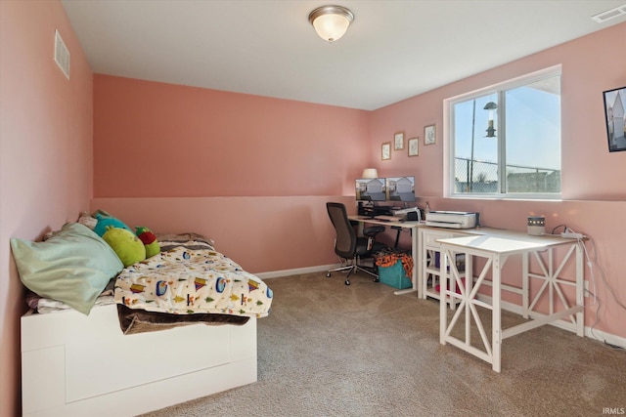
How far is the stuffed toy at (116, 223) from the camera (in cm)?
260.4
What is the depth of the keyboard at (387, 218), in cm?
416.0
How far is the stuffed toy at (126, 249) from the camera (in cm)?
226.0
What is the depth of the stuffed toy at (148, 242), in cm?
268.9
